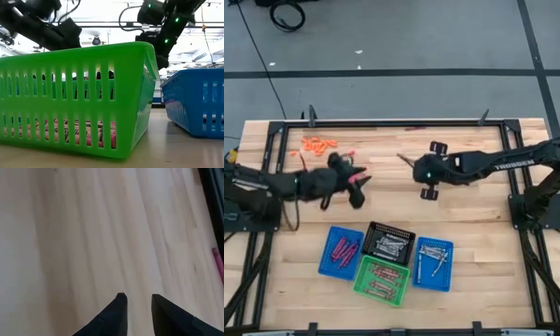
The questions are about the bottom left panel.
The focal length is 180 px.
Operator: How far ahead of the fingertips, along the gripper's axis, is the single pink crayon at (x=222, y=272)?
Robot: 7.1 in
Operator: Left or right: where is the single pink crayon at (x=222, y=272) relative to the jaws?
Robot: right
